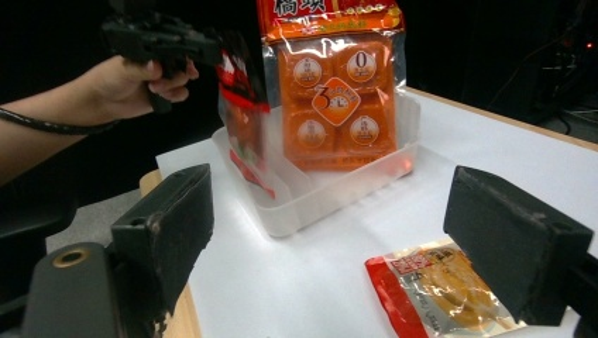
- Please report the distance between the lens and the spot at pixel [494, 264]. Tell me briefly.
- The depth is 3.0 in.
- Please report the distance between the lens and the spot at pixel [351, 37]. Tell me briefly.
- The depth is 15.0 in.
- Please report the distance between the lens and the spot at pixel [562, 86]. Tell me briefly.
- The depth is 60.2 in.
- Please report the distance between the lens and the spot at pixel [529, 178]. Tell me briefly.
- The depth is 14.1 in.
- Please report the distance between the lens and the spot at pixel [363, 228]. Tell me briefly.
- The depth is 13.2 in.
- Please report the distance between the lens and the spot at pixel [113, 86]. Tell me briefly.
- The depth is 13.8 in.
